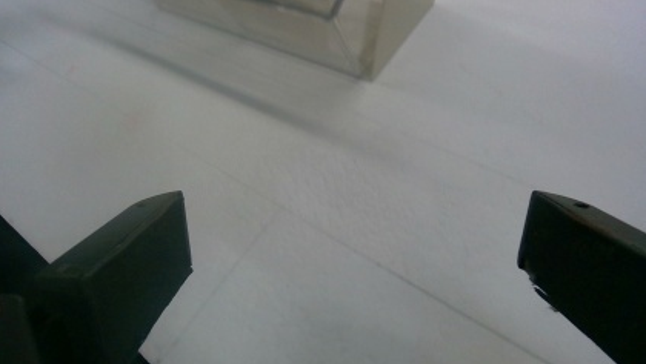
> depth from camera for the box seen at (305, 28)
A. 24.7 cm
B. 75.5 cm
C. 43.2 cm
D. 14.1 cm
A
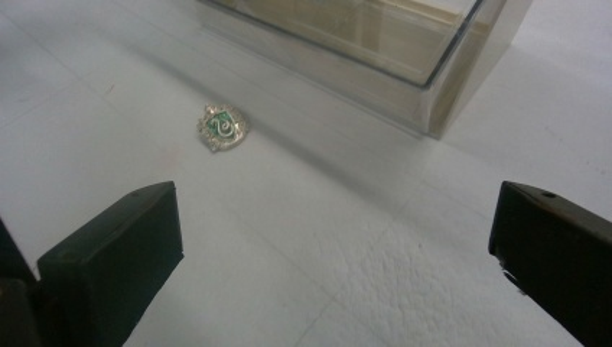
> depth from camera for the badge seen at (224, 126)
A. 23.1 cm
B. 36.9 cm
A
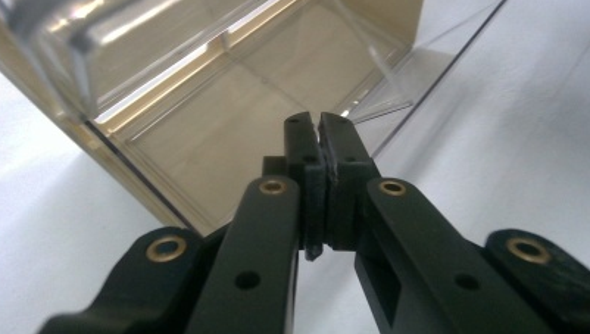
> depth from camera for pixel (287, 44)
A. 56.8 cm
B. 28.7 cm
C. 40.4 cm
B
